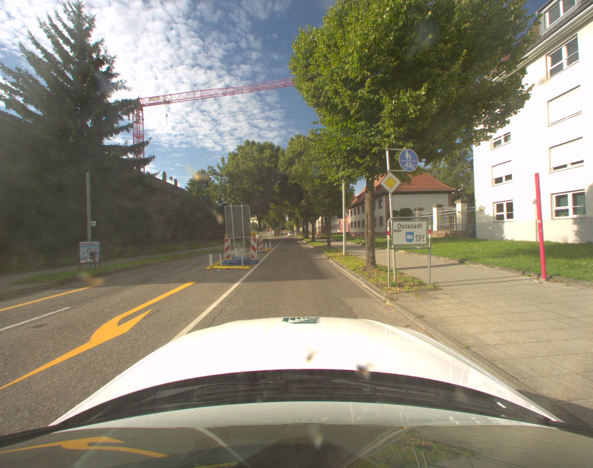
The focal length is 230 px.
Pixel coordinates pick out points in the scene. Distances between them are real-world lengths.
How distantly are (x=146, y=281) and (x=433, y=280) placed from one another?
8602 millimetres

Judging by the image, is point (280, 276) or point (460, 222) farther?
point (460, 222)

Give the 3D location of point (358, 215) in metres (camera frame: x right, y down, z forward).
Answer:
(13.98, -4.28, 51.59)

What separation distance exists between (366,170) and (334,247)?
1042cm

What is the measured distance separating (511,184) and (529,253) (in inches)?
379

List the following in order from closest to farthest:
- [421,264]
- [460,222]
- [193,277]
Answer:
[193,277] < [421,264] < [460,222]

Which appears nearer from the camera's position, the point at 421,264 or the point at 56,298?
the point at 56,298

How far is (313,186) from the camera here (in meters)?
17.2

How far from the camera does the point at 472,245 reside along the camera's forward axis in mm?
12592

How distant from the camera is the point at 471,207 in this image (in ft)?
64.0

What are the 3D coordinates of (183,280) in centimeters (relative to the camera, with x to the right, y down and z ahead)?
(-360, 145, 729)

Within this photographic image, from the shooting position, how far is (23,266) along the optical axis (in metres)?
9.89

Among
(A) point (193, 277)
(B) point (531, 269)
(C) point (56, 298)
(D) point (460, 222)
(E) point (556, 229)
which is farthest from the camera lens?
(D) point (460, 222)

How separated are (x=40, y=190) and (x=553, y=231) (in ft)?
95.8

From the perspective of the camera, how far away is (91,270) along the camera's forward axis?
30.3 feet

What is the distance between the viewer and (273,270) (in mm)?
9158

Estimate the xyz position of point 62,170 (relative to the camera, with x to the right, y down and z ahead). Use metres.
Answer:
(-16.37, -4.40, 16.00)

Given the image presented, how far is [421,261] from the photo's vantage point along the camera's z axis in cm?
917

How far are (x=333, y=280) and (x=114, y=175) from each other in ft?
61.9

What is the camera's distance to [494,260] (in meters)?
7.34

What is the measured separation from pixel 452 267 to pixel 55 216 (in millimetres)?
20806

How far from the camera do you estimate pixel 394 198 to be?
117 ft

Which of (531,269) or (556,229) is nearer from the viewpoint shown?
(531,269)
